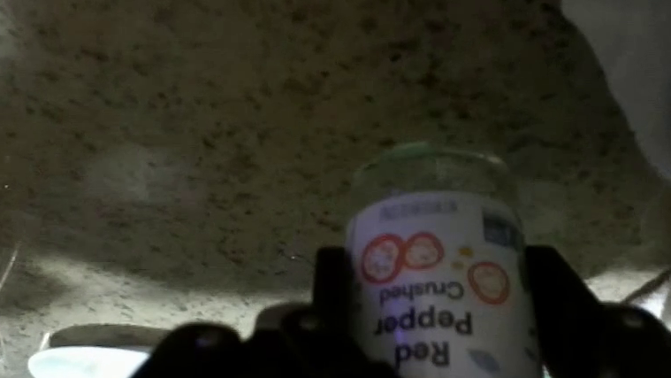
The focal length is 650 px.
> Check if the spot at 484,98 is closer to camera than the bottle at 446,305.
no
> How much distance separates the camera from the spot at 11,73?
about 0.190 m
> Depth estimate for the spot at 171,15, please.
about 0.161 m
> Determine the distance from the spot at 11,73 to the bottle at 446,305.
about 0.144 m
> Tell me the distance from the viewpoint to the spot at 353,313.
about 0.147 m
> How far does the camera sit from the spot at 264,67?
about 0.171 m
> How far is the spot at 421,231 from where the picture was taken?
about 0.144 m
